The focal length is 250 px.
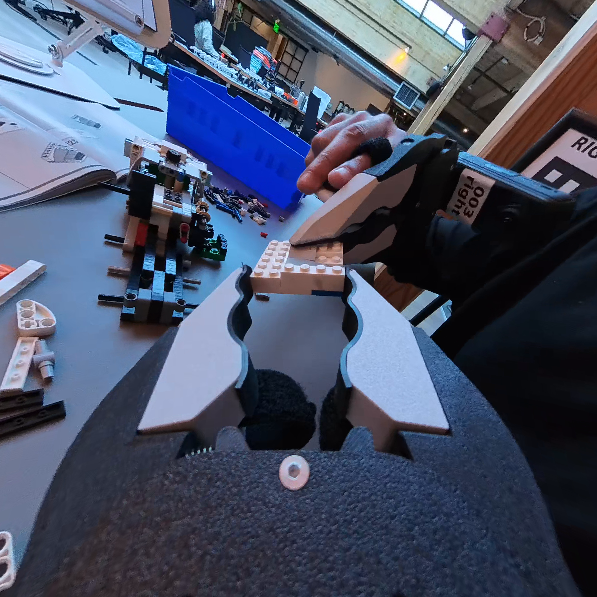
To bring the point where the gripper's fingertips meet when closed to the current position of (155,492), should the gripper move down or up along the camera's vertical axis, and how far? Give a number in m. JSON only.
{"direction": "down", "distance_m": 0.051}

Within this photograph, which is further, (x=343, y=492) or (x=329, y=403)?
(x=329, y=403)

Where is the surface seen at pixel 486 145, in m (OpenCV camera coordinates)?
(0.502, -0.408, 0.668)

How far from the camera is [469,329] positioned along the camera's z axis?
1.054 ft

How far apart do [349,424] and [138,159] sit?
0.29m

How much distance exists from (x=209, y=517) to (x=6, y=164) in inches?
12.90

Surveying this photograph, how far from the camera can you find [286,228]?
1.462ft

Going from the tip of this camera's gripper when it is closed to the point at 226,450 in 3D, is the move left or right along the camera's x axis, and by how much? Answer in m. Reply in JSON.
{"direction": "left", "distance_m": 0.016}

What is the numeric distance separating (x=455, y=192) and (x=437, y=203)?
16mm

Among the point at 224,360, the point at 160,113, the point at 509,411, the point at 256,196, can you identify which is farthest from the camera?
the point at 160,113

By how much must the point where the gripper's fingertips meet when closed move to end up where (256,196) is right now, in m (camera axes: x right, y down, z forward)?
(-0.080, -0.181, 0.329)

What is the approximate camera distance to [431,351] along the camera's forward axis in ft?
0.27

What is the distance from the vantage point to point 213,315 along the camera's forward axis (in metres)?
0.10

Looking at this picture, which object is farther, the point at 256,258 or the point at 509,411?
the point at 256,258

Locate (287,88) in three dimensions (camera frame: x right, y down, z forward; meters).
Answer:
(-0.196, -3.738, 4.458)

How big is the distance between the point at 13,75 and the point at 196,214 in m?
0.37

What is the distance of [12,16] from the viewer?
2.62 meters

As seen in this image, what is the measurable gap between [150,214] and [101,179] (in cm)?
10.8

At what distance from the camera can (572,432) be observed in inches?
7.19

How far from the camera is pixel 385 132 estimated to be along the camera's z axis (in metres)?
0.20

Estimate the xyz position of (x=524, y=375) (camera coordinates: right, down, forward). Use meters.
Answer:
(0.204, 0.069, 0.226)

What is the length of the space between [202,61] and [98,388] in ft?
11.33

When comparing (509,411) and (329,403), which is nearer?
(329,403)

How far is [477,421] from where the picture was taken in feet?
0.21

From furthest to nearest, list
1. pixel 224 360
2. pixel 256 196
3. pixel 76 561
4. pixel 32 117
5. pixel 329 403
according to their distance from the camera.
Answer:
pixel 256 196
pixel 32 117
pixel 329 403
pixel 224 360
pixel 76 561

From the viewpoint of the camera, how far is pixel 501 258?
30.9 cm

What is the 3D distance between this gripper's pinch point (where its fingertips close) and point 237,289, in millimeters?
50
